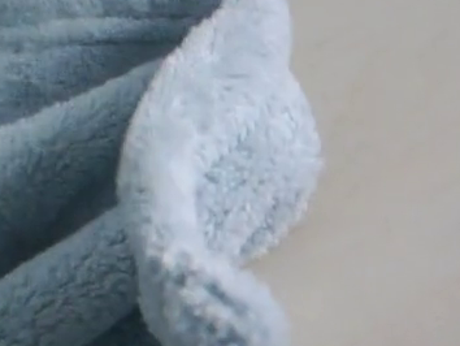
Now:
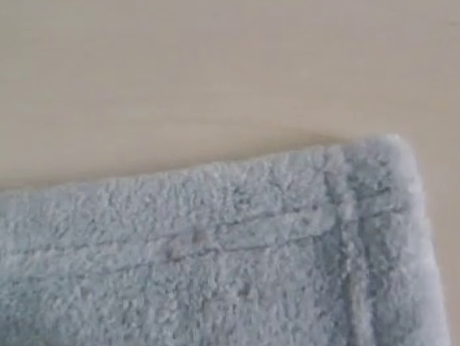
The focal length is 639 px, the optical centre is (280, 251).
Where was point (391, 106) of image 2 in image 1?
out of view
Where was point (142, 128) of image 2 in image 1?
out of view
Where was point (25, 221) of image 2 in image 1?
out of view
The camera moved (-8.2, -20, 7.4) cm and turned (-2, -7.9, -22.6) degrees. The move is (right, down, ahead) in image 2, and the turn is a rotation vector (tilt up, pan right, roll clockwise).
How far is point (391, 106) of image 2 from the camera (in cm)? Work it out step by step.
In image 1: out of view, so can't triangulate
Depth ≈ 15.9 cm
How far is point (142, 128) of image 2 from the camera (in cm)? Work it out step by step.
In image 1: out of view, so can't triangulate
Depth ≈ 16.5 cm
